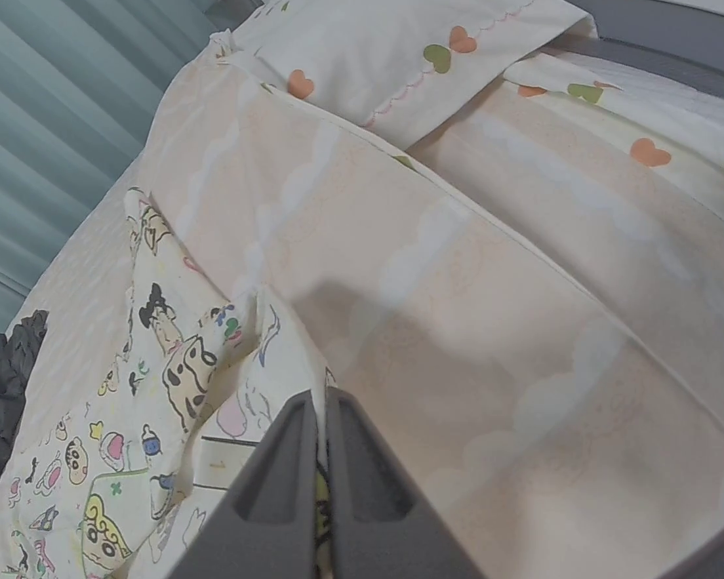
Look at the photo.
Is it the case that the spot at (x=263, y=183) is closer to the camera than the spot at (x=218, y=73)?

Yep.

From where the camera sits, does the spot at (x=344, y=172) lie nearer than the spot at (x=532, y=65)?

Yep.

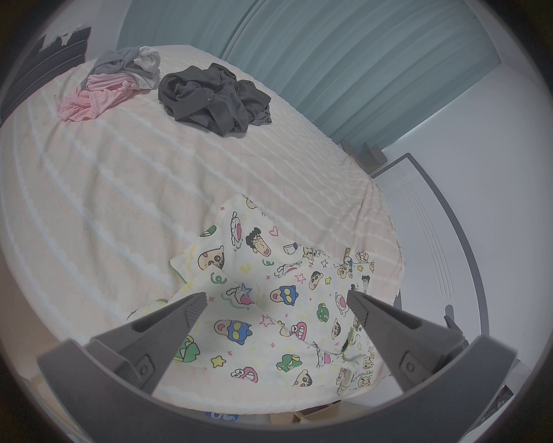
Is it the case that the spot at (x=267, y=285) is closer to the camera than the spot at (x=365, y=133)?

Yep.

From where the camera sits, does the spot at (x=346, y=329) lie nearer than the spot at (x=347, y=242)?

Yep.

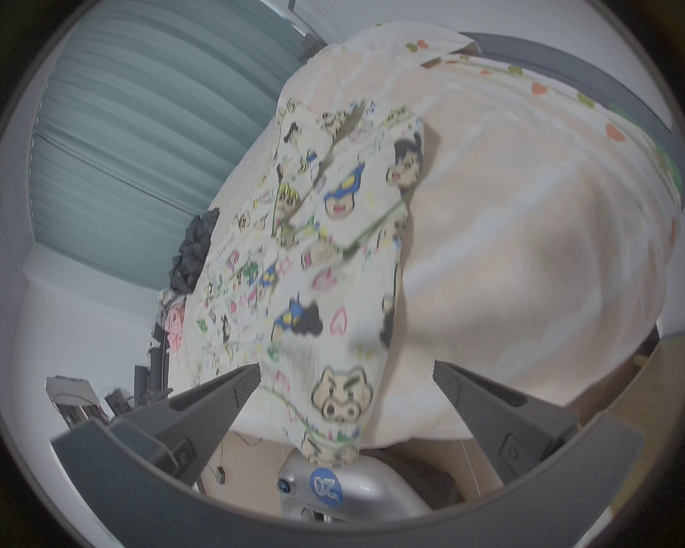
Is it the case that the spot at (x=491, y=201) is closer to the camera than the spot at (x=323, y=131)?

Yep.

From where the camera sits, does the spot at (x=302, y=207) lie nearer than the spot at (x=426, y=425)?

Nope.

